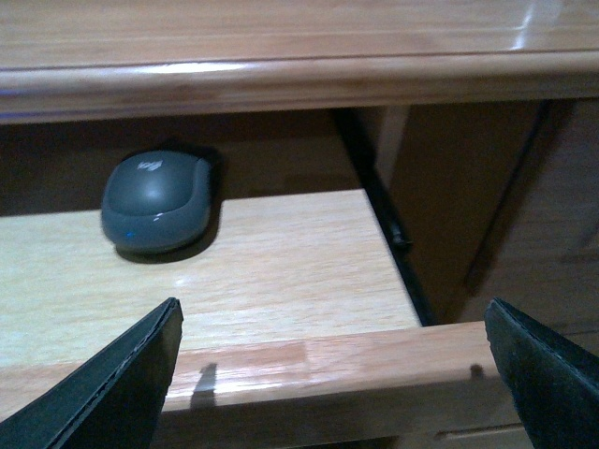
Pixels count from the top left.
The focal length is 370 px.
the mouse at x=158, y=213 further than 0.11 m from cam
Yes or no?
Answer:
yes
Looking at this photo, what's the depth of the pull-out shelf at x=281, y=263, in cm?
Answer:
19.0 cm
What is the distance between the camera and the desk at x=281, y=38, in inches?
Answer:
8.2 in
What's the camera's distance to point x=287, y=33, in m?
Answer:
0.218 m
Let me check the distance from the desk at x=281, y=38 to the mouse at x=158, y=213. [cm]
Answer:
12.0 cm
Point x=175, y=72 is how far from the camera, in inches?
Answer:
6.9 in
